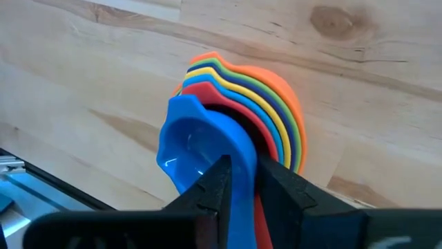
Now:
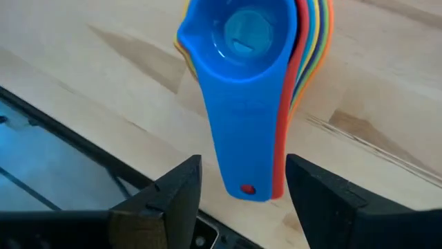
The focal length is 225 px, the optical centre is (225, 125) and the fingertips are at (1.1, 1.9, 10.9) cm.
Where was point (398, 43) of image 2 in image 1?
[384, 113]
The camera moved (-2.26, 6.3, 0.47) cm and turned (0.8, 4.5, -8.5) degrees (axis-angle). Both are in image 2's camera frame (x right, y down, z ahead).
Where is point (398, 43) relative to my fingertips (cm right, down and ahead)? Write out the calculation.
Same point in image 1: (384, 113)
Lens distortion: small
Corrected for the turn = (384, 113) rotated by (-0.8, -4.5, 8.5) degrees = (359, 138)
Shift in y = 138 - 43 = 95 px
Pixels from centre = 138 - 125 = 13 px
Depth = (focal length * move down - pixels from centre * move ahead) / shift = (225 * 6.3 - 13 * 0.47) / 95 = (1417.5 - 6.11) / 95 = 1411.39 / 95 = 14.9 cm
Right of the camera: about 11.7 cm
Down from the camera: about -5.4 cm
From the fingertips = (right, down, depth) - fingertips = (11.7, -5.4, 14.9) - (1.1, 1.9, 10.9) = (10.6, -7.3, 4.0) cm
Between the fingers? no
